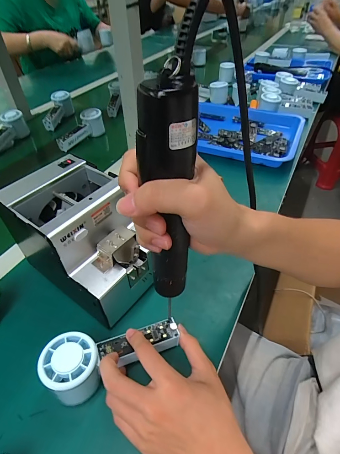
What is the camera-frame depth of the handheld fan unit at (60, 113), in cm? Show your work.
Opposite edges: (66, 91), (52, 131)
Physical span across the line of sight: about 13.3 cm
Span in the image = sqrt((66 - 52)^2 + (131 - 91)^2) = 42 px
Focal length: about 270 px
Distance = focal length * physical span / span in the image = 270 * 13.3 / 42 = 85.5 cm
